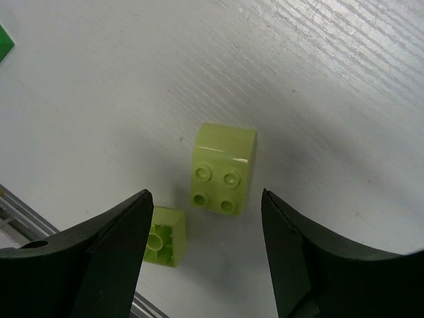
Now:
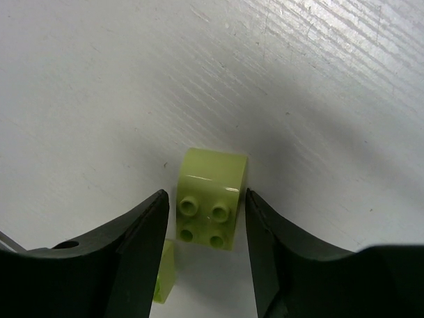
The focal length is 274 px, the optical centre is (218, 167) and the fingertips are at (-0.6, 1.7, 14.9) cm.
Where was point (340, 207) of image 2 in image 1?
[341, 179]
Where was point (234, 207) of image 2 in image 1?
[245, 175]
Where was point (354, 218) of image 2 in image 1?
[353, 190]
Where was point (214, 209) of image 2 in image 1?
[226, 175]
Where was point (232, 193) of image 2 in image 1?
[242, 162]
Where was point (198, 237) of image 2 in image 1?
[209, 202]
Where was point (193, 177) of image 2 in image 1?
[206, 148]
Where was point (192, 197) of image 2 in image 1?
[205, 165]
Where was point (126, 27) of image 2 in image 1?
[151, 12]
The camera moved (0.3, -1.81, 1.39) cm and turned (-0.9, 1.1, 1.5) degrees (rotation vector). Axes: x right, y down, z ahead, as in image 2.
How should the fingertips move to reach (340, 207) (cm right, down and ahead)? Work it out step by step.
Match in image 1: (341, 179)
Lens distortion: small
Without the rotation = (341, 179) rotated by (0.9, -1.1, -1.5) degrees = (335, 171)
Disparity in y = 171 - 207 = -36 px
Pixels from centre = 171 - 167 = 4 px
Depth = (focal length · move down - pixels from centre · move ahead) / disparity = (274 · (-1.81) - 4 · 1.39) / (-36) = (-495.94 - 5.56) / (-36) = -501.5 / (-36) = 13.9 cm
Right of the camera = (x - centre x) · depth / focal length = (340 - 218) · 13.9 / 274 = 6.2 cm
Down from the camera = (y - centre y) · depth / focal length = (207 - 167) · 13.9 / 274 = 2.0 cm
From the fingertips = (right, down, depth) - fingertips = (6.2, 2.0, 13.9) - (-0.6, 1.7, 14.9) = (6.8, 0.3, -1.0) cm
Between the fingers? no
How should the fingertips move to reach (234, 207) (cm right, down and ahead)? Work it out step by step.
Match in image 1: (245, 175)
Lens distortion: small
Without the rotation = (245, 175) rotated by (0.9, -1.1, -1.5) degrees = (240, 170)
Disparity in y = 170 - 207 = -37 px
Pixels from centre = 170 - 167 = 3 px
Depth = (focal length · move down - pixels from centre · move ahead) / disparity = (274 · (-1.81) - 3 · 1.39) / (-37) = (-495.94 - 4.17) / (-37) = -500.11 / (-37) = 13.5 cm
Right of the camera = (x - centre x) · depth / focal length = (234 - 218) · 13.5 / 274 = 0.8 cm
Down from the camera = (y - centre y) · depth / focal length = (207 - 167) · 13.5 / 274 = 2.0 cm
From the fingertips = (right, down, depth) - fingertips = (0.8, 2.0, 13.5) - (-0.6, 1.7, 14.9) = (1.4, 0.3, -1.4) cm
Between the fingers? yes
